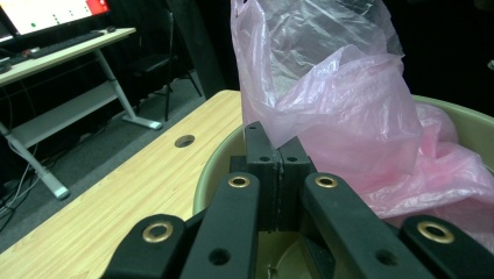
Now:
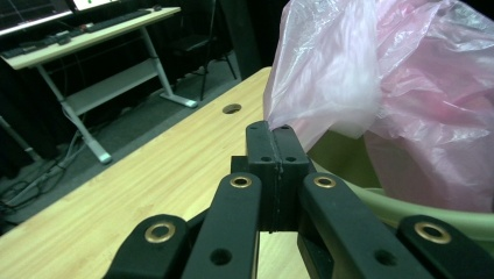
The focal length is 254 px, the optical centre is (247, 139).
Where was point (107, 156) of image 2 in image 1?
[64, 190]
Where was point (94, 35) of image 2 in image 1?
[40, 61]
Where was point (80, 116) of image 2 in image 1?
[31, 148]
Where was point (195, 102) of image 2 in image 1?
[159, 124]
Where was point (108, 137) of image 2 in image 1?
[66, 169]
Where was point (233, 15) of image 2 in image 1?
[191, 34]
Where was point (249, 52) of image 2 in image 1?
[211, 70]
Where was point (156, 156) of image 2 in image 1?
[98, 205]
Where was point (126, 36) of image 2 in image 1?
[79, 59]
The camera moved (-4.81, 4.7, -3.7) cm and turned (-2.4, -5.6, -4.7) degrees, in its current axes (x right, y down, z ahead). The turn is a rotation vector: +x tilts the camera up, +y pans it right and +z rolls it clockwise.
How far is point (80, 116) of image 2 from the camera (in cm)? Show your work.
Same point in image 1: (31, 148)
Lens distortion: small
With the camera's turn undone = (31, 148) rotated by (2.4, 5.6, 4.7) degrees = (71, 122)
Disparity in x = 71 - 80 = -9 px, too small to triangulate
Depth by eye ≈ 193.4 cm
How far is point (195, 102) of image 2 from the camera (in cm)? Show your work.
Same point in image 1: (159, 124)
Lens distortion: small
With the camera's turn undone = (159, 124) rotated by (2.4, 5.6, 4.7) degrees = (188, 108)
Disparity in x = 188 - 195 = -7 px, too small to triangulate
Depth by eye ≈ 201.6 cm
